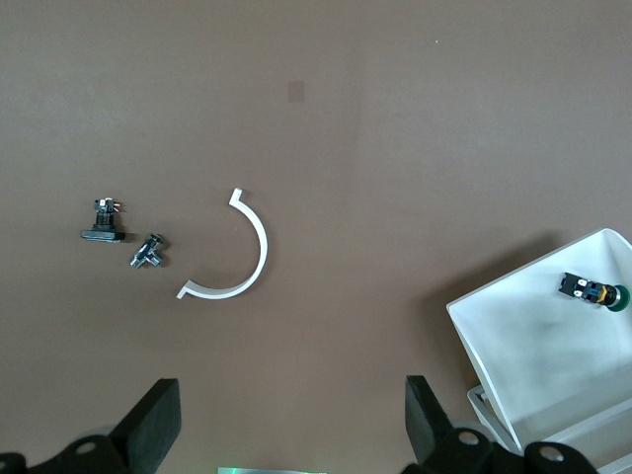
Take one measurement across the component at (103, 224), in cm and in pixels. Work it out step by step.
Actual size: about 6.5 cm
Edge pixels: (102, 240), (106, 198)
Size in pixels = sqrt((106 - 102)^2 + (240 - 198)^2) = 42 px
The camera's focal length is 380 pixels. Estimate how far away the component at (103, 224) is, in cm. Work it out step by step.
Depth = focal length * actual size / size in pixels = 380 * 6.5 / 42 = 58.8 cm
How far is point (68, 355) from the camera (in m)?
0.631
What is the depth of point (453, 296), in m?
0.626
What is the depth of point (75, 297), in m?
0.613
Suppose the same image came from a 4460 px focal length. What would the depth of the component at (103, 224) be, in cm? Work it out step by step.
Depth = focal length * actual size / size in pixels = 4460 * 6.5 / 42 = 690.2 cm
